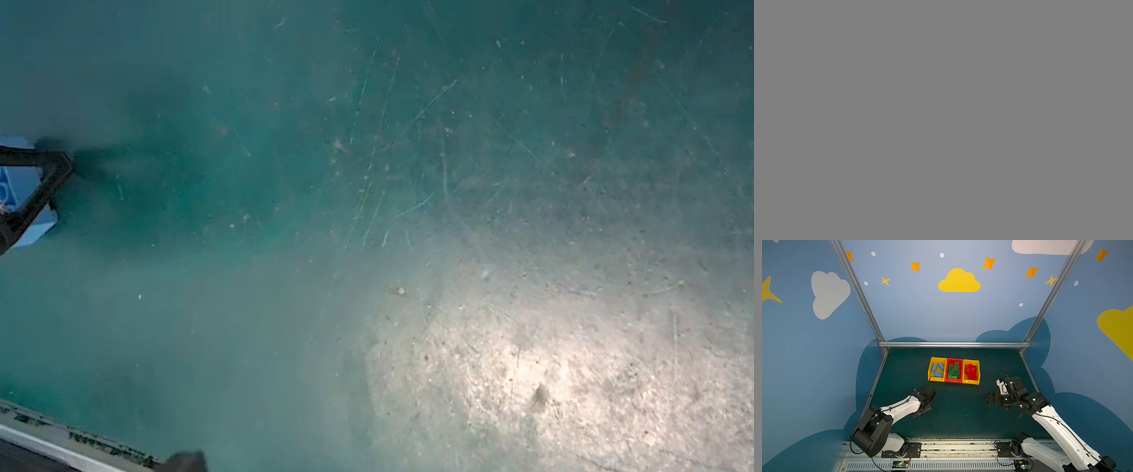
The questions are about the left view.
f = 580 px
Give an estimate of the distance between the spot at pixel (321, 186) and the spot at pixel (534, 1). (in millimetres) 141 mm
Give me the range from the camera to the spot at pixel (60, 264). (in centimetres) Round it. 44 cm
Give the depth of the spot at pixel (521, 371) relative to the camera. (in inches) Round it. 10 in
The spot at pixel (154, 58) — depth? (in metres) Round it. 0.37 m
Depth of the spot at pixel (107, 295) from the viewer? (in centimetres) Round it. 42 cm
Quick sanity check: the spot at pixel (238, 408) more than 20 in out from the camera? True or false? false
